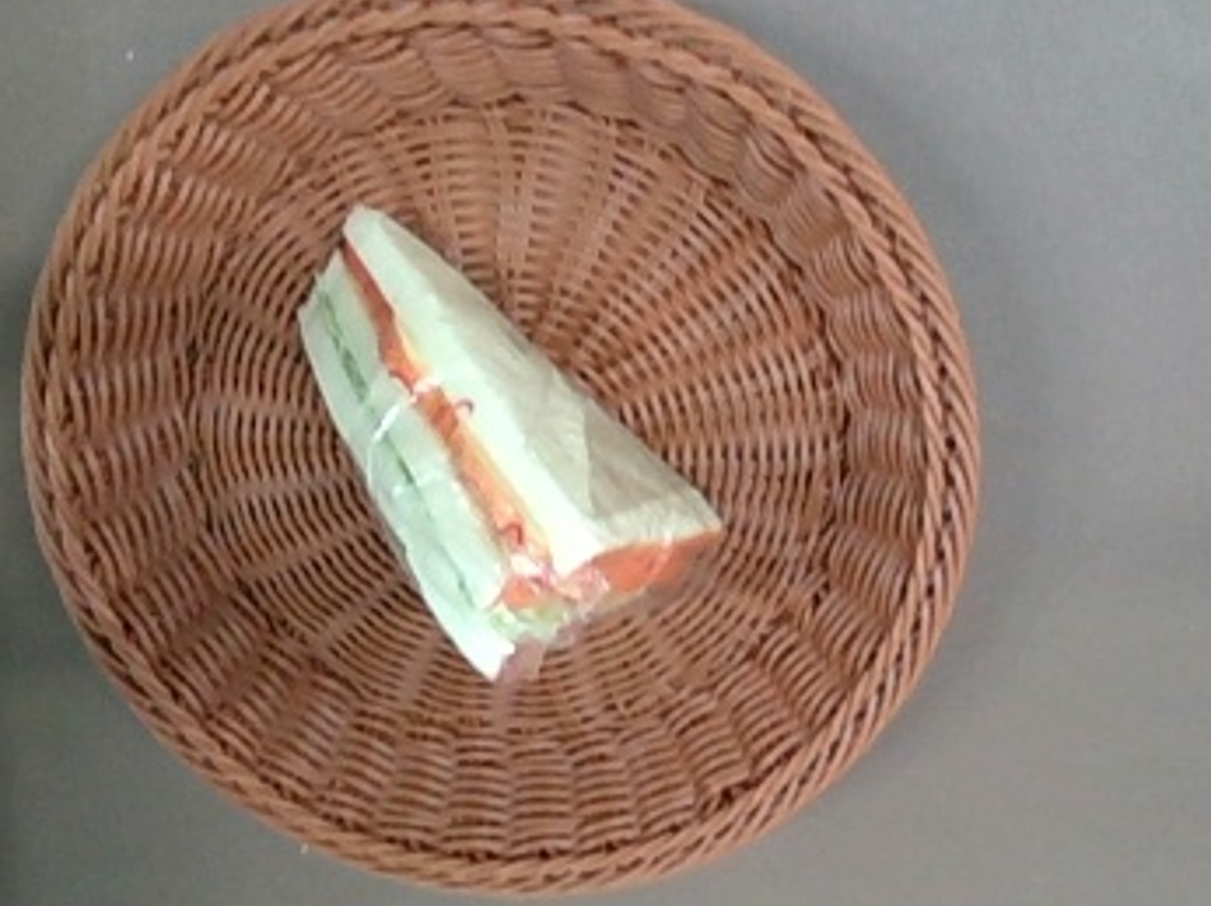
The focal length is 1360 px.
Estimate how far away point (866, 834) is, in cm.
51.3
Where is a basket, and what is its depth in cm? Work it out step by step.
Position in the image: (617, 166)
Edges: (160, 88), (843, 771)
Size in the image = sqrt((843 - 160)^2 + (771 - 88)^2) = 966 px
Actual size: about 29.1 cm
Distance from the camera = focal length * actual size / size in the image = 1360 * 29.1 / 966 = 41.0 cm
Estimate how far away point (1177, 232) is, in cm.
44.0
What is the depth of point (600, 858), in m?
0.457
